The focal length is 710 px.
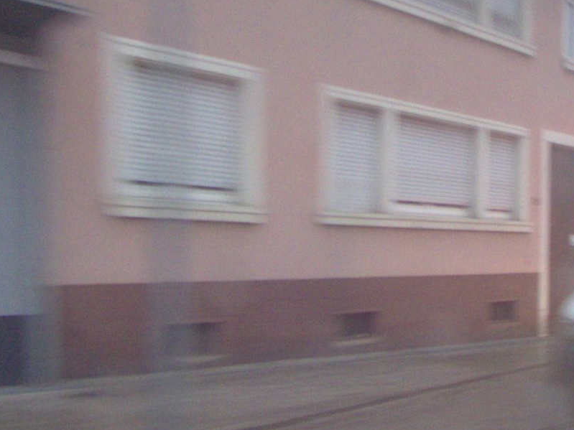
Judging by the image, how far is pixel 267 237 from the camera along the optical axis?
8750 mm

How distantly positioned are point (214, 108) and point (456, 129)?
4.48 m

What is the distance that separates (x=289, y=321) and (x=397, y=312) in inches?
76.8

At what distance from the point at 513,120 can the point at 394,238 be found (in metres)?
3.48

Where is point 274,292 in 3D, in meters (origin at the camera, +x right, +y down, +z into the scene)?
(-0.14, 0.92, 8.75)

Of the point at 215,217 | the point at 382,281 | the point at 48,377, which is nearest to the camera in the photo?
the point at 48,377

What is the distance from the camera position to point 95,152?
7.49 metres

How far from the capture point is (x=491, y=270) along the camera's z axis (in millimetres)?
11446

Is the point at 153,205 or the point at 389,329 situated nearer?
the point at 153,205

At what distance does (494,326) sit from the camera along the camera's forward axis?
37.6 feet

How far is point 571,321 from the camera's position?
549cm

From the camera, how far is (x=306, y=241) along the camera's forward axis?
29.9ft

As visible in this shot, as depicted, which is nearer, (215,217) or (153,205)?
(153,205)

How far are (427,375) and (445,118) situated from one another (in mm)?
4432

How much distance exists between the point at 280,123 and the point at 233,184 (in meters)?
0.93

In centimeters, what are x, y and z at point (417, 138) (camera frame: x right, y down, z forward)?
(198, -110, 1074)

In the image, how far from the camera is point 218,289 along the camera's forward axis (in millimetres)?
8310

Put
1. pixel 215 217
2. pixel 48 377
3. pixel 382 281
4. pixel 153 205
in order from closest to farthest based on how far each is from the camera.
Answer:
pixel 48 377 → pixel 153 205 → pixel 215 217 → pixel 382 281

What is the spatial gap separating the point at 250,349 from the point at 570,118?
801cm

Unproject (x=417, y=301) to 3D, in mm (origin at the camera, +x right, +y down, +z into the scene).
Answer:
(1918, 1233, 10329)

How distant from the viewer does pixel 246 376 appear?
7615mm

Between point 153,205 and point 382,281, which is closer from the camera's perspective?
point 153,205

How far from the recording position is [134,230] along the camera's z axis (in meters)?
7.71
